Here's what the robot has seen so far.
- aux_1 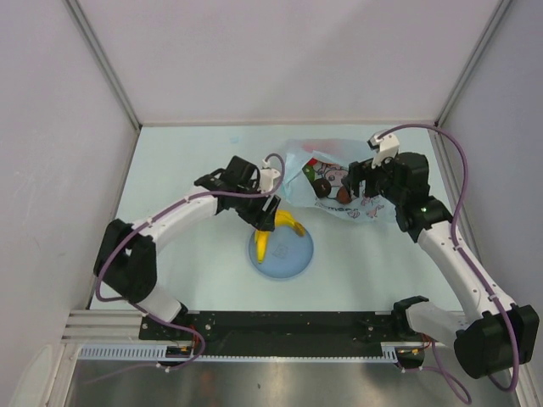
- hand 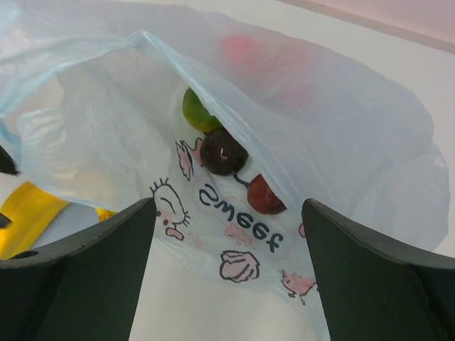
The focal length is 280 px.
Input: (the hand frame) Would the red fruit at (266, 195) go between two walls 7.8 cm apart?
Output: Yes.
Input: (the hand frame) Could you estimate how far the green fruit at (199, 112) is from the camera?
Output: 37.9 cm.
